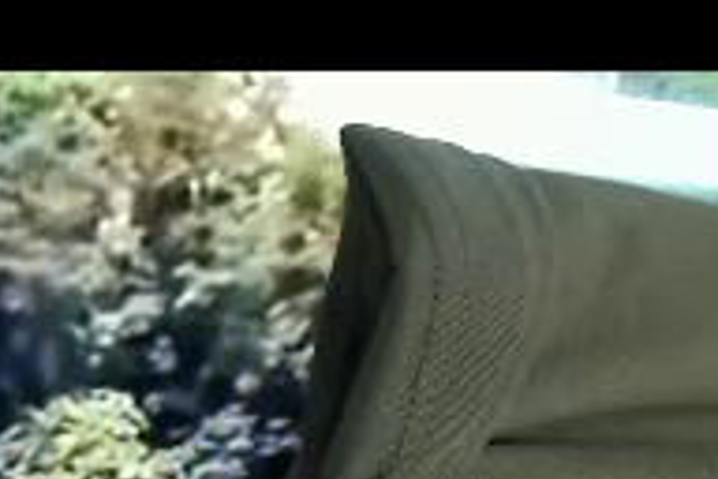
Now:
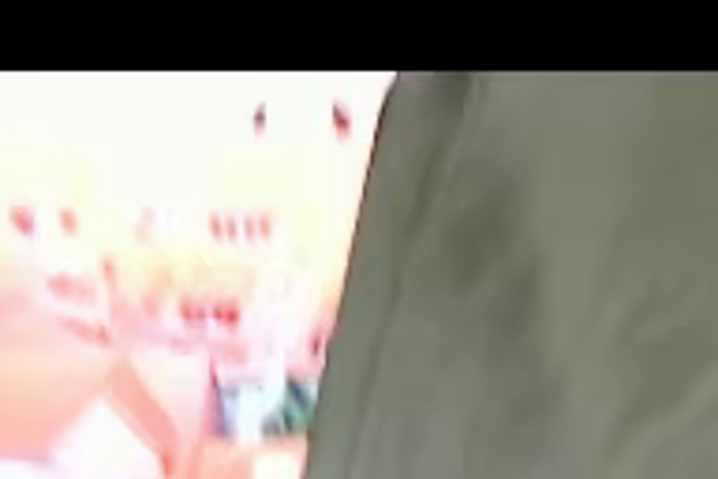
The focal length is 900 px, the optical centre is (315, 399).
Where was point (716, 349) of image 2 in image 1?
out of view
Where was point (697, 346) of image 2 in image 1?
out of view
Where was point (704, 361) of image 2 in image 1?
out of view
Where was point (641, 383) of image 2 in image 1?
out of view
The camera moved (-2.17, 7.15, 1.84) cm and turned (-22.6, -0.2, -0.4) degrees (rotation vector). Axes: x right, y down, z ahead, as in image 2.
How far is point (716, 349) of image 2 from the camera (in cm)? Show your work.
In image 1: out of view, so can't triangulate
Depth ≈ 27.0 cm
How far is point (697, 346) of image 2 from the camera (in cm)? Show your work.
In image 1: out of view, so can't triangulate
Depth ≈ 26.8 cm
